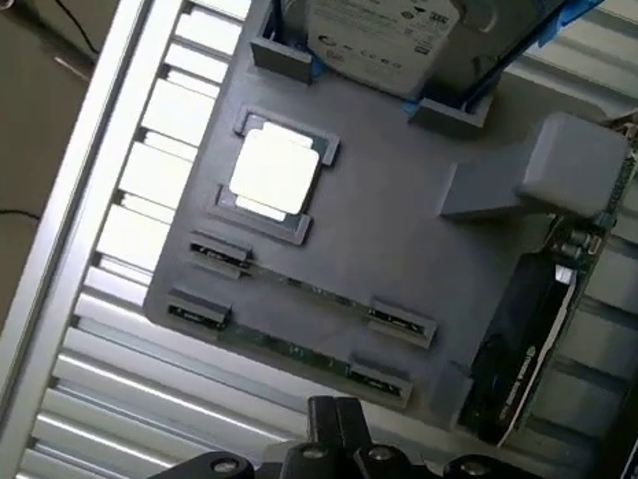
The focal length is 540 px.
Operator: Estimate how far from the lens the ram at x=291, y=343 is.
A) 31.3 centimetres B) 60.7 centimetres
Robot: A)
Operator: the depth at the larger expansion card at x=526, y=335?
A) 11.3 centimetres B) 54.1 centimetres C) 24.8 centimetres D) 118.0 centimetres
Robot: C)
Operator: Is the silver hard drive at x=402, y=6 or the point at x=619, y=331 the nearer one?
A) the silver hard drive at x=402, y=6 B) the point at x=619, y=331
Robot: A)
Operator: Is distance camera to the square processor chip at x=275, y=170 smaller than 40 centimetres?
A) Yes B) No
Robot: A)
